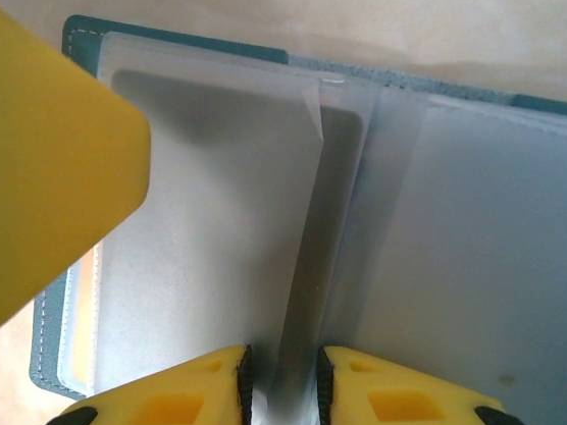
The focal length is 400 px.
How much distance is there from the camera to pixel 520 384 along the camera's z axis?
7.3 cm

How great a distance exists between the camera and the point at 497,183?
68 mm

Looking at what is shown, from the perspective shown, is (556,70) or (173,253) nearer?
(556,70)

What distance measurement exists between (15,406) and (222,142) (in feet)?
0.41

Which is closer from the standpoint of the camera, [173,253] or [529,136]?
[529,136]

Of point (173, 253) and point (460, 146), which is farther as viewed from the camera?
point (173, 253)

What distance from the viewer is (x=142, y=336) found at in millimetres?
99

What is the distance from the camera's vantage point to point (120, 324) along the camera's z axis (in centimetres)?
10.1

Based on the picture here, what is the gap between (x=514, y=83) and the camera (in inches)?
2.87

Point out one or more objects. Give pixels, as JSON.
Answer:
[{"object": "clear sleeve leaf", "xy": [235, 219]}]

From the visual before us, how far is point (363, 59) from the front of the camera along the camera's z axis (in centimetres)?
8.1

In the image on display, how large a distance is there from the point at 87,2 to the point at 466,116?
0.305ft

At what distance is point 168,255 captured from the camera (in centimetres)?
9.2

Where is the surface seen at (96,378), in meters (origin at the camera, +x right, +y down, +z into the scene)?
(-0.051, 0.045, 0.108)

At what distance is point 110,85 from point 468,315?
0.293 feet

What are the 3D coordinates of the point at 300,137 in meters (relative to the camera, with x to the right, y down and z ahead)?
(0.003, -0.015, 0.078)

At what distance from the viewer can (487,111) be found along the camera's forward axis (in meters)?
0.07

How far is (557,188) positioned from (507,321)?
2.5 centimetres
